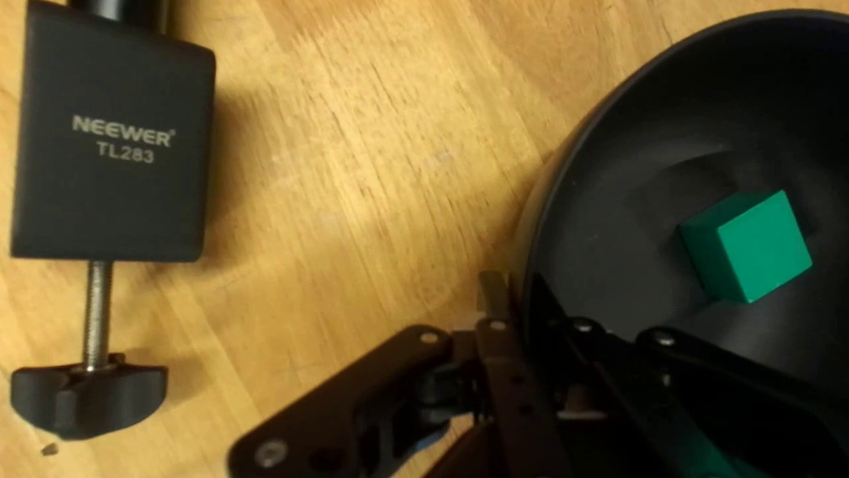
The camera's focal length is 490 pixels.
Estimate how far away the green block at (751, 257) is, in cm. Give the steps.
Physical size ~ 3.8 cm
Edges: (725, 199), (768, 293)
Size in pixels = sqrt((768 - 725)**2 + (293 - 199)**2) = 103 px
Distance = focal length * physical size / size in pixels = 490 * 3.8 / 103 = 18.1 cm
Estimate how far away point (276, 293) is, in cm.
19.8
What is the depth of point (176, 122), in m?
0.147
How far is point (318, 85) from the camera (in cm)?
19.7
